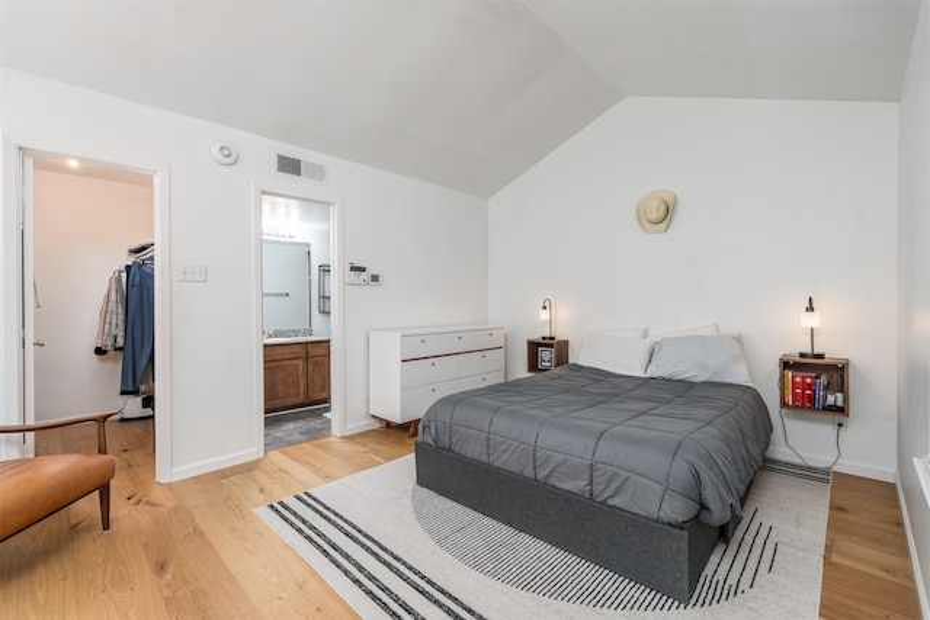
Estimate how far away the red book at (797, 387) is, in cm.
296.1
